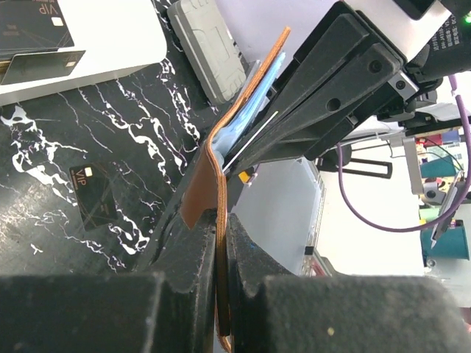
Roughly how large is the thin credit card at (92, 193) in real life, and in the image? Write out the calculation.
Physical size ≈ 8.3 cm
Opposite edges: (86, 164), (100, 225)
Apparent size = sqrt((100 - 86)^2 + (225 - 164)^2) = 63 px
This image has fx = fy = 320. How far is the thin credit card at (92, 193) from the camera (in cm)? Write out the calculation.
Depth = focal length * physical size / apparent size = 320 * 8.3 / 63 = 42.2 cm
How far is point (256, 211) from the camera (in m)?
0.767
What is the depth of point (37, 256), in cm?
35.4
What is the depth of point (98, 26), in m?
0.400
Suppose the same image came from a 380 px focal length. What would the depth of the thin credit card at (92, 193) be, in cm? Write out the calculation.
Depth = focal length * physical size / apparent size = 380 * 8.3 / 63 = 50.1 cm
